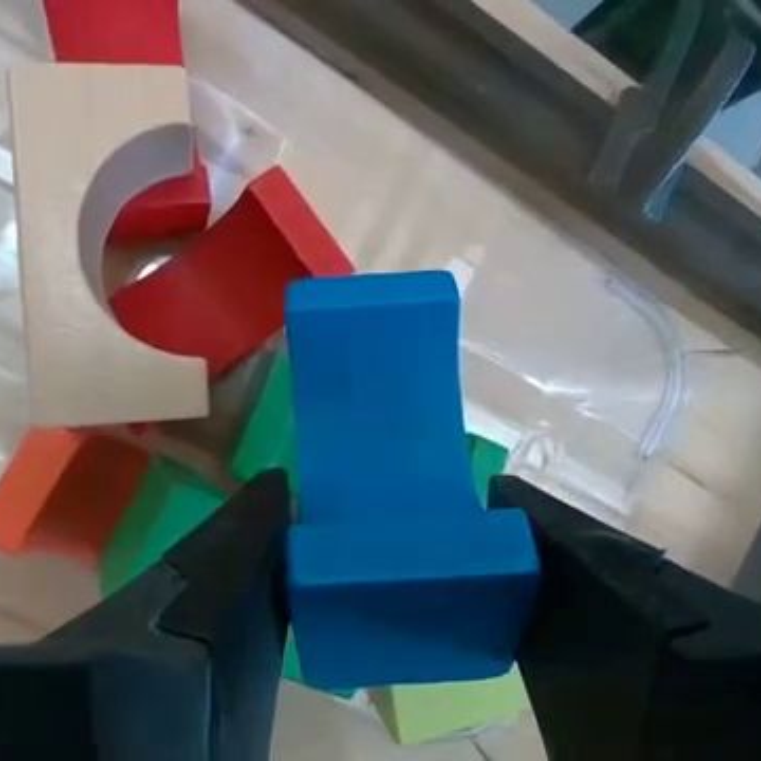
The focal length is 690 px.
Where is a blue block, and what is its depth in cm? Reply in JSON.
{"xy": [413, 567], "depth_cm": 8.0}
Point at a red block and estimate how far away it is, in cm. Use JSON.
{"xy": [66, 489], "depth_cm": 14.9}
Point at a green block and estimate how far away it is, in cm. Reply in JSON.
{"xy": [178, 499], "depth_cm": 13.8}
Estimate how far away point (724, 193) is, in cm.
19.2
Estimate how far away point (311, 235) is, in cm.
17.1
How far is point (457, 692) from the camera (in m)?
0.16
